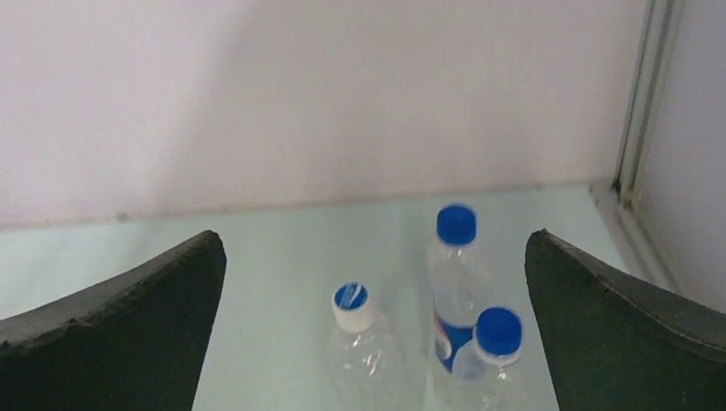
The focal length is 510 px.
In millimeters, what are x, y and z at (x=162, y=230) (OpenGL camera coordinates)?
(-315, -39, -808)

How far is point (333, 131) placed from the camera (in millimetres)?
744

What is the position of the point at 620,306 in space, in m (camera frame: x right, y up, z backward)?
(0.046, -0.018, -0.090)

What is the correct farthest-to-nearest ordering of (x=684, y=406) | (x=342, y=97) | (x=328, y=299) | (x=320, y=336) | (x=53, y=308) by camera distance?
(x=342, y=97), (x=328, y=299), (x=320, y=336), (x=53, y=308), (x=684, y=406)

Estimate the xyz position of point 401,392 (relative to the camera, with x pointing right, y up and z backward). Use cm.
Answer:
(4.1, -19.4, -53.5)

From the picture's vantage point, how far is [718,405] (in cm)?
6.4

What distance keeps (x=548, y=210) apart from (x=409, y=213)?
199 mm

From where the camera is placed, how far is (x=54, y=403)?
7.6cm

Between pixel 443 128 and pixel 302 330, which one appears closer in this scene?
pixel 302 330

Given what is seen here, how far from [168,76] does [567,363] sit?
0.70 meters

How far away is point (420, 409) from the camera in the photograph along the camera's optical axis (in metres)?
0.52

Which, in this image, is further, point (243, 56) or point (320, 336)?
point (243, 56)

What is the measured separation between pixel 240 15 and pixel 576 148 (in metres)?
0.51

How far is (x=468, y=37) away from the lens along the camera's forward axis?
2.131 feet

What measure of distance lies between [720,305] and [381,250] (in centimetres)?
40.6

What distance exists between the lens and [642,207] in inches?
28.73

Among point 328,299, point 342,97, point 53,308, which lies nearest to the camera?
point 53,308

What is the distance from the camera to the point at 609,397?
9.6cm

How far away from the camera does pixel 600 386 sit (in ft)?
0.33

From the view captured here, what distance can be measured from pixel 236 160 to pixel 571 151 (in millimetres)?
508

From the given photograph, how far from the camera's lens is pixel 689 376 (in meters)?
0.07

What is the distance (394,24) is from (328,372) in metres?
0.43

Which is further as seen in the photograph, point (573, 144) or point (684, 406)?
point (573, 144)
